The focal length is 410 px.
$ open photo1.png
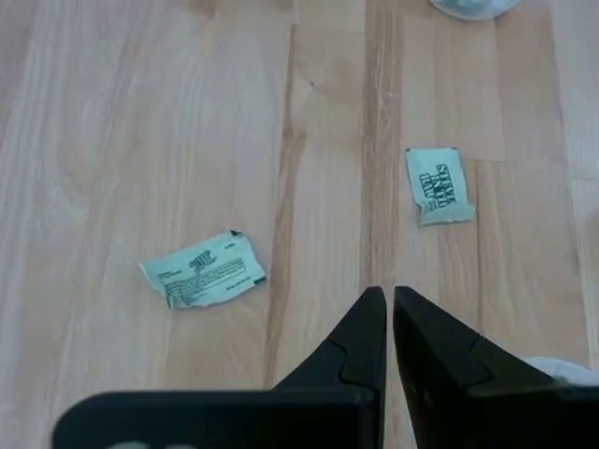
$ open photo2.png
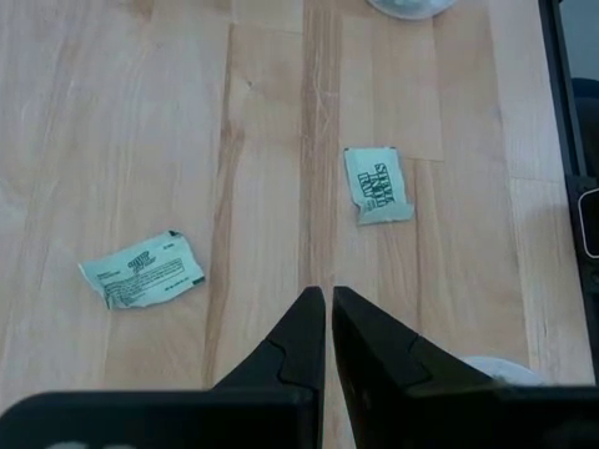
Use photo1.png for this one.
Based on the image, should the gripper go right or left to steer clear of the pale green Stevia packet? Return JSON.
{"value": "left"}
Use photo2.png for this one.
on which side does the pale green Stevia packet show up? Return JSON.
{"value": "left"}
